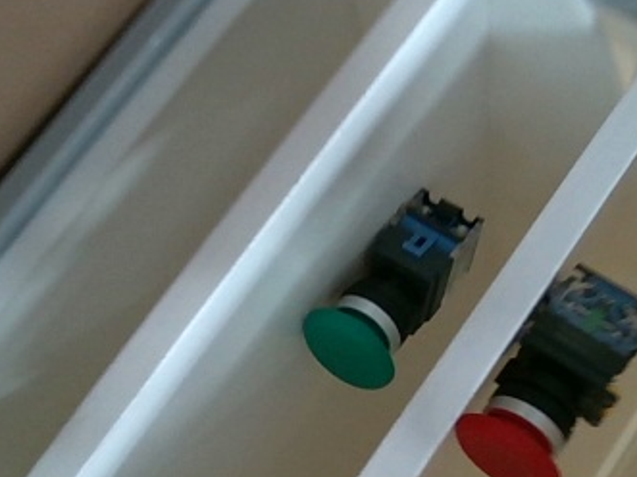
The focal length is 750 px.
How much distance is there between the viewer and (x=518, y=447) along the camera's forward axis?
0.23m

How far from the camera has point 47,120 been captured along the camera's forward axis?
9.70 inches

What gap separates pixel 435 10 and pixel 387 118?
0.106 ft

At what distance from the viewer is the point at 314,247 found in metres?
0.23

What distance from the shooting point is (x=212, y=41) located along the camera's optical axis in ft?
0.81

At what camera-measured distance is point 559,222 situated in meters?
0.19

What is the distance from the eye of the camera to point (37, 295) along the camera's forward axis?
0.24 metres

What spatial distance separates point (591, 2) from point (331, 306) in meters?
0.13

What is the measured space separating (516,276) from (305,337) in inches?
3.97

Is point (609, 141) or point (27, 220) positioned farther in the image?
point (27, 220)

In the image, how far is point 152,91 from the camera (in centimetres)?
24.3

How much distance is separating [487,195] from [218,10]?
139 millimetres

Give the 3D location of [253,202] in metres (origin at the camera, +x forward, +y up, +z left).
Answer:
(0.196, 0.009, 0.017)

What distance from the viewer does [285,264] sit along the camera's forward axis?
8.68 inches

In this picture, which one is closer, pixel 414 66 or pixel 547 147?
pixel 414 66

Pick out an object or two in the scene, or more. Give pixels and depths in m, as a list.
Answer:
- drawer (476,356): 0.182 m
- green-capped button (382,308): 0.263 m

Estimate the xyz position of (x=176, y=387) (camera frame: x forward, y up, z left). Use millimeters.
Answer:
(201, -41, 39)
